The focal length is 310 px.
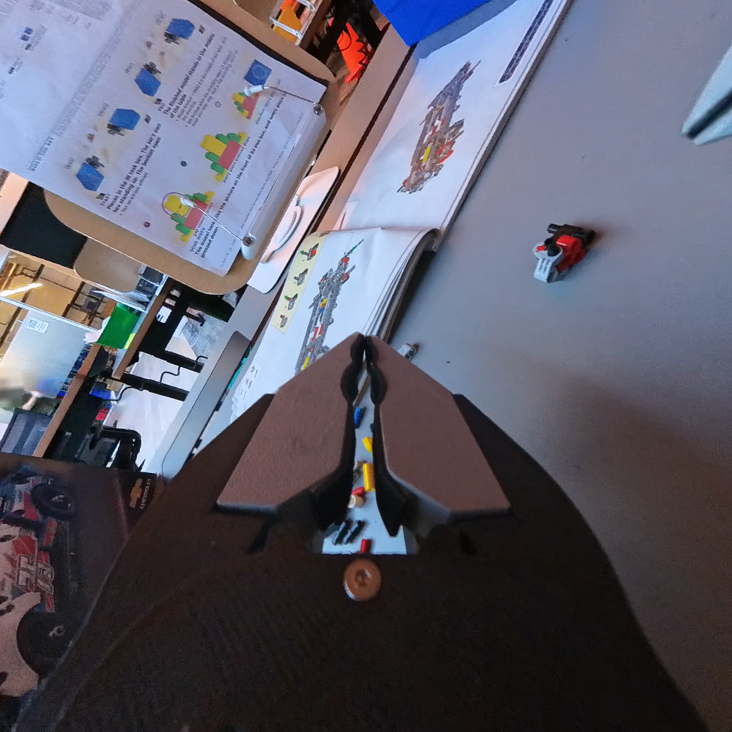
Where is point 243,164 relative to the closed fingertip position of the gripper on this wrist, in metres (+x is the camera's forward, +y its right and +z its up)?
(0.226, -0.151, 0.233)

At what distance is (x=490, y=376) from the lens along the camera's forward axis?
0.170m

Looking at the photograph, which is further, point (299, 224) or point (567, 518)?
point (299, 224)

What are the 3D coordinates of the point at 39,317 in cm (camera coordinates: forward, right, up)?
(486.0, -516.8, 76.3)

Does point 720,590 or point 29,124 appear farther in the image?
point 29,124

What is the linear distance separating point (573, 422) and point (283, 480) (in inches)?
5.03

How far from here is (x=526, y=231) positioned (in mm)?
191

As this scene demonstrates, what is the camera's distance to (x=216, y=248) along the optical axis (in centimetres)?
37.1

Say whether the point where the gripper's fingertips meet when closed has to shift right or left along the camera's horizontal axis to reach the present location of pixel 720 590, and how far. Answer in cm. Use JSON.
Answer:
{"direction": "right", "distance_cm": 10.7}

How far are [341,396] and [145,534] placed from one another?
0.180 feet

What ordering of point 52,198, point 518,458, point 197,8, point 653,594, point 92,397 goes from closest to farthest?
1. point 518,458
2. point 653,594
3. point 52,198
4. point 197,8
5. point 92,397

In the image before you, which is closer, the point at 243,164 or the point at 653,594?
the point at 653,594

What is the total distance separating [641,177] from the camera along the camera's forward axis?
15.5 centimetres

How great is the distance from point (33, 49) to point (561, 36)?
0.563 meters

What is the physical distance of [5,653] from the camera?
310 mm

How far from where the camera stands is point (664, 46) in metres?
0.173

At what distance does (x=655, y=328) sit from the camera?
0.419 feet

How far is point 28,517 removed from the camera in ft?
1.229

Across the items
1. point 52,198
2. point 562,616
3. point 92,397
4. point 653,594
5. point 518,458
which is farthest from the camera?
point 92,397

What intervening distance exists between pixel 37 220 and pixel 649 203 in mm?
1584

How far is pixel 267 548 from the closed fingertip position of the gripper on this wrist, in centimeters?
10.8

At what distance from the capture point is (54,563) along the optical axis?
36.8 centimetres

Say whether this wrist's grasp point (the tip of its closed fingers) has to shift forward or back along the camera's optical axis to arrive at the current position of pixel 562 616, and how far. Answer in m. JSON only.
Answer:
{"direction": "back", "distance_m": 0.106}

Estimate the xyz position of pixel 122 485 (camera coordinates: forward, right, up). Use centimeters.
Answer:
(46.0, -36.4, -17.8)

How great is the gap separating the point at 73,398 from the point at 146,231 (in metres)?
1.446

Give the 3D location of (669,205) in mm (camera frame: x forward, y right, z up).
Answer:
(141, 140, 74)

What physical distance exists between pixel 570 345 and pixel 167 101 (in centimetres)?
50.1
